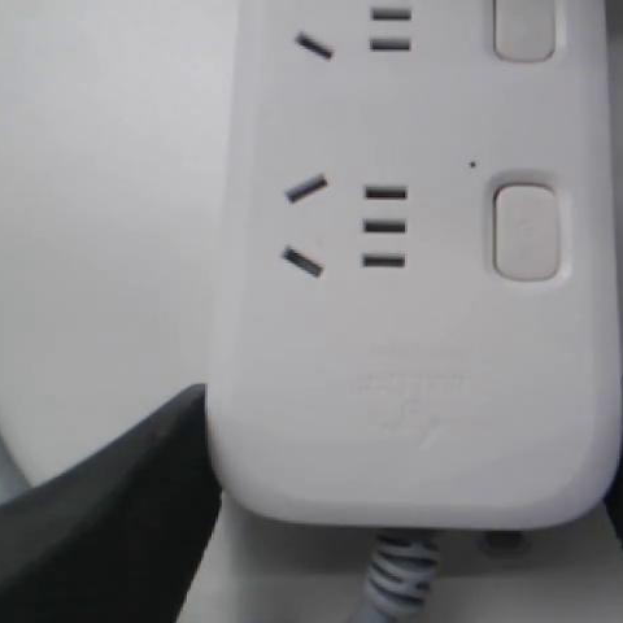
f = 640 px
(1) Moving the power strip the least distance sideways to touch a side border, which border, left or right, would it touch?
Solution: right
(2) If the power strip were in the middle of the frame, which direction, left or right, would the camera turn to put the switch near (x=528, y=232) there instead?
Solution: right
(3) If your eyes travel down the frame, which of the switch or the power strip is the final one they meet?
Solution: the power strip
